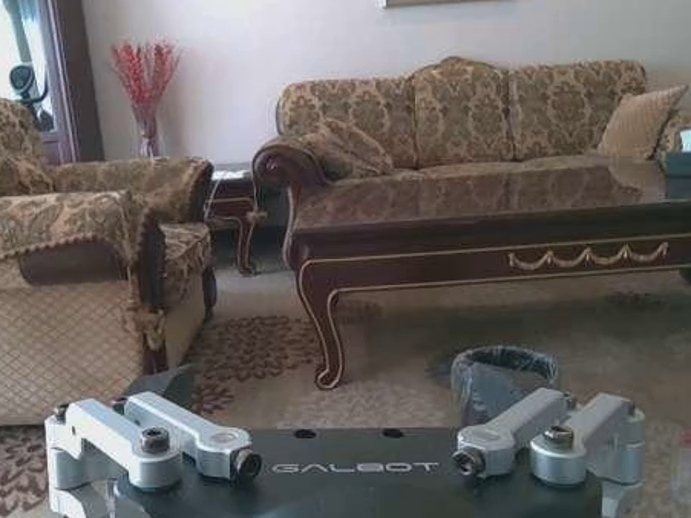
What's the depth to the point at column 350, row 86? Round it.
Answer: 3.4 meters
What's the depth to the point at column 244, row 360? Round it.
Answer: 2.1 meters
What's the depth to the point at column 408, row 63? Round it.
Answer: 3.6 meters
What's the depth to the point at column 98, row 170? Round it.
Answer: 2.3 meters
